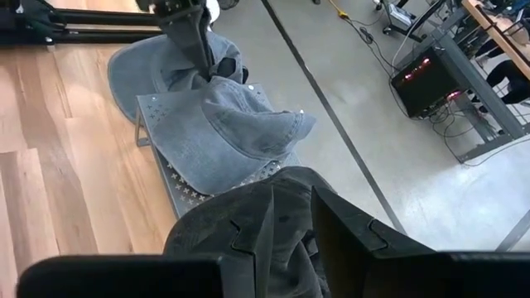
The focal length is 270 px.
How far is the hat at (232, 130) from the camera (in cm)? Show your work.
True size ~ 13.6 cm
Edge pixels: (217, 76), (246, 177)
Size in the image = sqrt((246 - 217)**2 + (177 - 76)**2) = 105 px
Depth = focal length * true size / size in the image = 270 * 13.6 / 105 = 35.0 cm
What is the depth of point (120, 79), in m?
0.502
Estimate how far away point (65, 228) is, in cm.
38.7
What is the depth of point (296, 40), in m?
2.403
